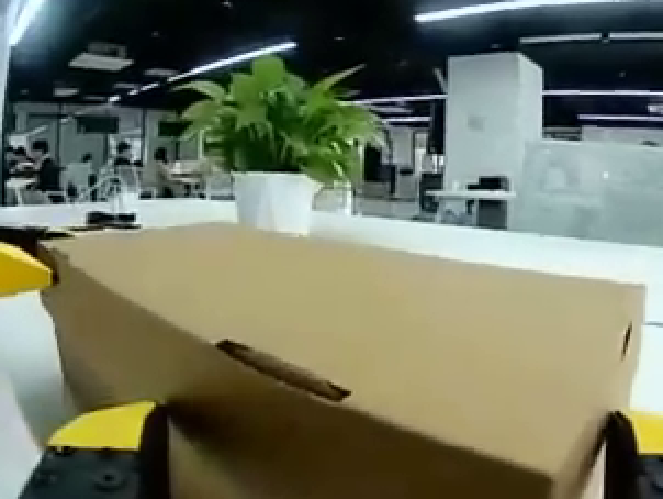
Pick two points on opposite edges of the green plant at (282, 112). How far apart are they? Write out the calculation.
True size ≈ 17.9 cm
Edges: (276, 171), (288, 70)
Size in pixels = √((288 - 276)² + (171 - 70)²) = 102 px
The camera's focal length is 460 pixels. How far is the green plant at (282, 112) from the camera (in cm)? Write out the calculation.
Depth = focal length · true size / size in pixels = 460 · 17.9 / 102 = 80.7 cm
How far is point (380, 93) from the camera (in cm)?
559.4
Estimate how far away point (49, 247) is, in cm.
20.3
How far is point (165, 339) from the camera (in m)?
0.121
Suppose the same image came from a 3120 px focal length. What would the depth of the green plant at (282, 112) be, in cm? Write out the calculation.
Depth = focal length · true size / size in pixels = 3120 · 17.9 / 102 = 547.5 cm
